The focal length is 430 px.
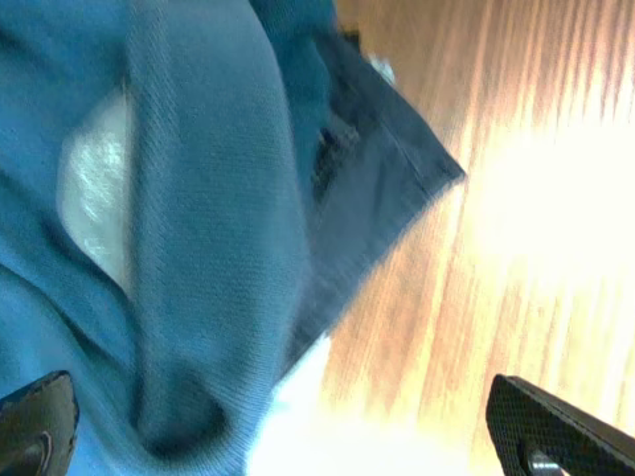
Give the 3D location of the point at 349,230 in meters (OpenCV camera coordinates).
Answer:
(0.015, -0.003, 0.204)

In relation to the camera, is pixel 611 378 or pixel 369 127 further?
pixel 611 378

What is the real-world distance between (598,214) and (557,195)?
0.088 feet

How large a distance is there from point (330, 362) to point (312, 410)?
28mm

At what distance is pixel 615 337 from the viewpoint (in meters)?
0.256

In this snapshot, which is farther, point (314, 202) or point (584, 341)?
point (584, 341)

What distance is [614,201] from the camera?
0.259 meters

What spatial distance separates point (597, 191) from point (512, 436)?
0.220m

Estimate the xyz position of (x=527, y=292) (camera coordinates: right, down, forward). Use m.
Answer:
(0.120, 0.031, 0.253)

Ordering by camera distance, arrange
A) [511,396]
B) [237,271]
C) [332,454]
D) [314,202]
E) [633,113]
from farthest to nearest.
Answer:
[633,113], [332,454], [314,202], [237,271], [511,396]

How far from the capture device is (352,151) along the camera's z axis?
0.206 meters

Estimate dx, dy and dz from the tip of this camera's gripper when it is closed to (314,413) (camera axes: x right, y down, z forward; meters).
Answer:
(0.004, 0.063, 0.145)

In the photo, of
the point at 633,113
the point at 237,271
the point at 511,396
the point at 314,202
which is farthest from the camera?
the point at 633,113

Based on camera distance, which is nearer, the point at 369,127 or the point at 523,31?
the point at 369,127

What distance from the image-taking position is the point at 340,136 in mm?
207

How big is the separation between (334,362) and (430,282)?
2.80 inches

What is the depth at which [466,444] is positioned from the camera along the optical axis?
0.811 ft

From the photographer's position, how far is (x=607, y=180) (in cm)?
25.9

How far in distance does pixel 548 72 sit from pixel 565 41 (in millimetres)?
21

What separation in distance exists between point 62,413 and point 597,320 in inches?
10.77

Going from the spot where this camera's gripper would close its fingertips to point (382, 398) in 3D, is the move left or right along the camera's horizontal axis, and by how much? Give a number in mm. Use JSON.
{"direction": "right", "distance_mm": 43}

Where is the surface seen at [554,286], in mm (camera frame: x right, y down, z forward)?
(136, 28, 254)

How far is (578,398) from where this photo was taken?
253mm

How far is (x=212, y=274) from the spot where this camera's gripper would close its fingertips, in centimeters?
7.5

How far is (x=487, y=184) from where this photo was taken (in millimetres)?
252

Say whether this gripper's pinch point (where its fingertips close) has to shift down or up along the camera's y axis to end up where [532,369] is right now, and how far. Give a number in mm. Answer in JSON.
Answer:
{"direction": "down", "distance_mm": 41}

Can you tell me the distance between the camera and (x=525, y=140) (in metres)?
0.255
